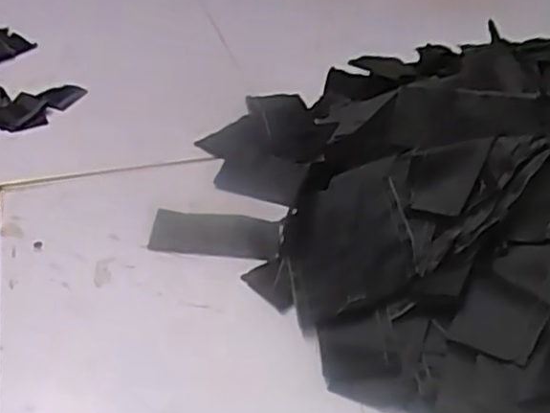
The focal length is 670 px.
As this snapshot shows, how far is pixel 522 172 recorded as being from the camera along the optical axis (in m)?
0.50

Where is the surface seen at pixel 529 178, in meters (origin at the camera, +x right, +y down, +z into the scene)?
(0.182, -0.019, 0.504)

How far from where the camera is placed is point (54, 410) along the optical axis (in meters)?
0.45

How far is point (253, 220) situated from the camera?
2.087ft

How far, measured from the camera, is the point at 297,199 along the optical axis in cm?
64.5

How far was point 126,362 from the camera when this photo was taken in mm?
496

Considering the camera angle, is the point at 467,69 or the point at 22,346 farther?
the point at 467,69

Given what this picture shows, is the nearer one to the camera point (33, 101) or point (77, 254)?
point (77, 254)

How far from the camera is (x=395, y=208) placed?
56.2 cm

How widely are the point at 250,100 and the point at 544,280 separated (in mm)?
453

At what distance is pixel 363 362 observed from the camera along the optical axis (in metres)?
0.49

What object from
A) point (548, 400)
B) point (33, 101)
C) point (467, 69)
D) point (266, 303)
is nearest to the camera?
point (548, 400)

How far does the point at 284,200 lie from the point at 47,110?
33.1cm

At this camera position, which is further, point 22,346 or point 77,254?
point 77,254

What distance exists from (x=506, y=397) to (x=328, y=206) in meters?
0.23

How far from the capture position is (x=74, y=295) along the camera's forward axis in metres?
0.55

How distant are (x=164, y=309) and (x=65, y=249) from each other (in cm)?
11.9

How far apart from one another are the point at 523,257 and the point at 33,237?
412mm

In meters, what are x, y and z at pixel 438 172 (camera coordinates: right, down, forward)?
(0.126, -0.026, 0.537)

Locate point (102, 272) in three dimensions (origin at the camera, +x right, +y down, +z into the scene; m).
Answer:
(-0.148, 0.057, 0.567)

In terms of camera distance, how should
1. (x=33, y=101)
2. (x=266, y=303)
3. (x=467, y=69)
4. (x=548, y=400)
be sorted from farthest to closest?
(x=33, y=101) > (x=467, y=69) > (x=266, y=303) > (x=548, y=400)

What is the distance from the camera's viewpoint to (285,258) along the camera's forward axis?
22.81 inches

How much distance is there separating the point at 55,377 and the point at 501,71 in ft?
1.63
